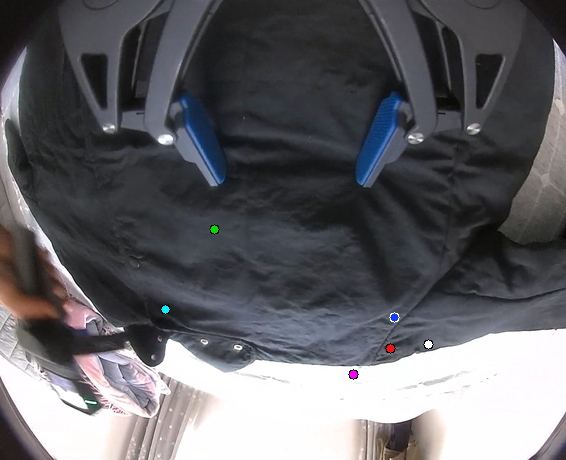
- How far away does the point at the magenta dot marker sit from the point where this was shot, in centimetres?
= 31.8
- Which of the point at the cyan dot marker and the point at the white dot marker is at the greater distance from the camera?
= point at the cyan dot marker
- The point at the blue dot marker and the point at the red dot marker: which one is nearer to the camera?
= point at the blue dot marker
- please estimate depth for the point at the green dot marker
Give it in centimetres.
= 14.7
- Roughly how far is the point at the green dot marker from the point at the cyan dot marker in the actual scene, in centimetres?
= 17.8
